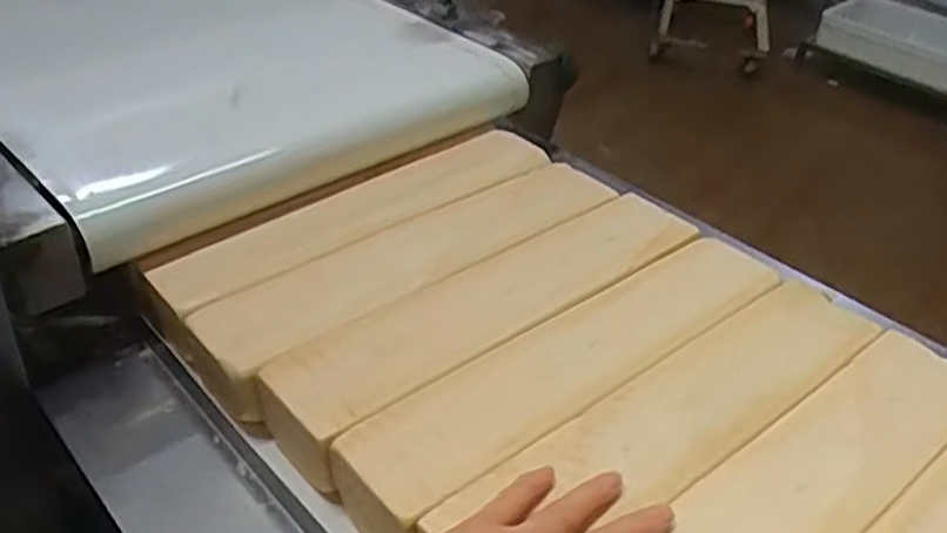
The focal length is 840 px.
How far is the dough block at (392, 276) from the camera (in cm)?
64.7
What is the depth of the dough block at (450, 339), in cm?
60.5
